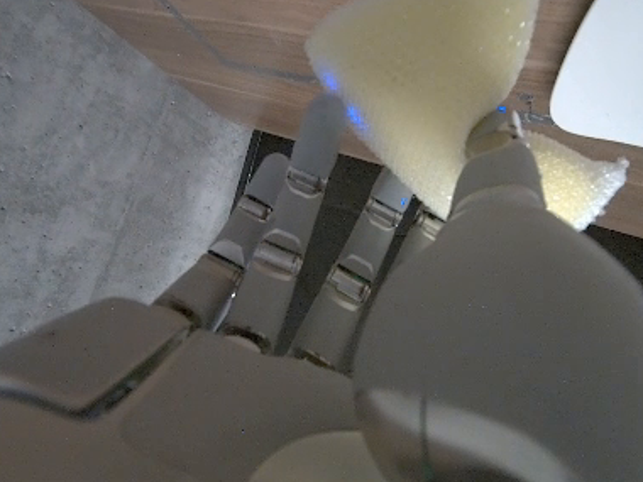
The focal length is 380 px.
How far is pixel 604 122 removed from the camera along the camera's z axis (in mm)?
296

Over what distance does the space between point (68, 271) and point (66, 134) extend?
8.74 inches

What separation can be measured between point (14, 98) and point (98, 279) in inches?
12.38

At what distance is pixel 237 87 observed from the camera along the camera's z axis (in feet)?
2.112

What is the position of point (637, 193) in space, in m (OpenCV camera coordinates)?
(0.355, -0.048, 0.416)

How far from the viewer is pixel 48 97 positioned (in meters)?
0.595

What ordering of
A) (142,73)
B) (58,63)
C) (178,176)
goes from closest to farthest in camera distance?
(58,63) < (142,73) < (178,176)

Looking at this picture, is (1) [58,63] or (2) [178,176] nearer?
(1) [58,63]

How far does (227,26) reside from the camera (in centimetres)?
46.1

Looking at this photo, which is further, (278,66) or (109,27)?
(109,27)

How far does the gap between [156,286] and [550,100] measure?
818 mm

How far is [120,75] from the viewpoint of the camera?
2.223ft

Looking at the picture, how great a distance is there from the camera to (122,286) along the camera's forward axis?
2.600 feet

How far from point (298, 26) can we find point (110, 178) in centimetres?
49.0

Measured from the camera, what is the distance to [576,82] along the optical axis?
10.74 inches

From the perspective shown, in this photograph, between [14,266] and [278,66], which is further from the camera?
[14,266]

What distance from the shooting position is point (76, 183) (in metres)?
0.662

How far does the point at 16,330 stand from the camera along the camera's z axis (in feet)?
2.104

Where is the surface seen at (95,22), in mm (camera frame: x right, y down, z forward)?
(-352, -312, 622)

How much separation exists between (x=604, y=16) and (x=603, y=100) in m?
0.077

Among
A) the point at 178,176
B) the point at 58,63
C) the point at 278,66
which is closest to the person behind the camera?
the point at 278,66

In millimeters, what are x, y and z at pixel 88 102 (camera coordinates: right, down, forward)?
(-381, -208, 646)

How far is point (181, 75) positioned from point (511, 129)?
0.734 metres
